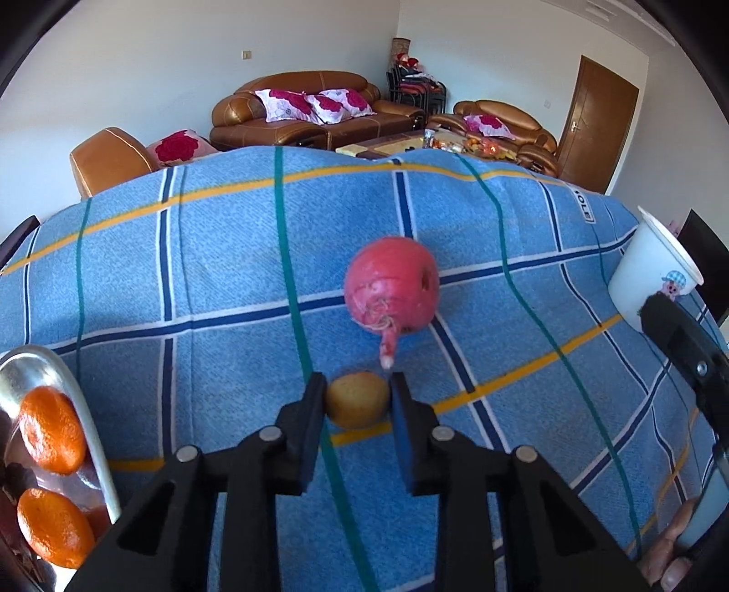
Tell me the width of the big pink-red radish in the real world.
A. 5 centimetres B. 8 centimetres C. 14 centimetres D. 23 centimetres
A.
Work out which of the small yellowish round fruit located at x=358, y=399 and the big pink-red radish is closer to the camera.
A. the small yellowish round fruit B. the big pink-red radish
A.
Checking: how far is the blue checked cloth from my camera right now?
A. 28 centimetres B. 14 centimetres
B.
